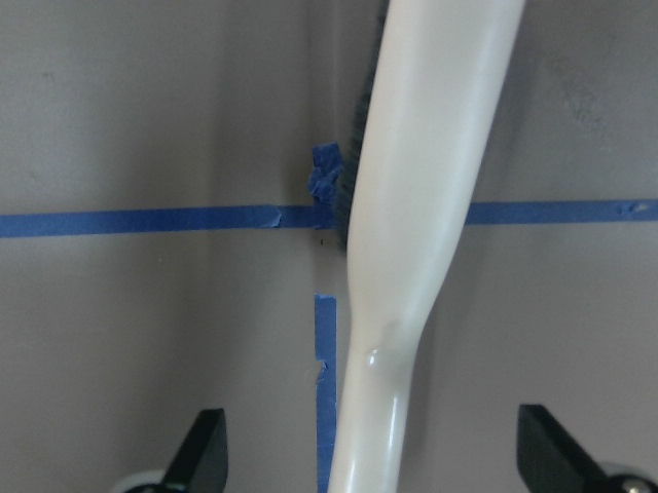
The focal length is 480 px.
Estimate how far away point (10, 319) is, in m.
0.215
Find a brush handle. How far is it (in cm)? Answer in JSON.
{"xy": [446, 48], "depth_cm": 14.1}
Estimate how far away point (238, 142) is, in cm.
19.5
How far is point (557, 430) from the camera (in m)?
0.126
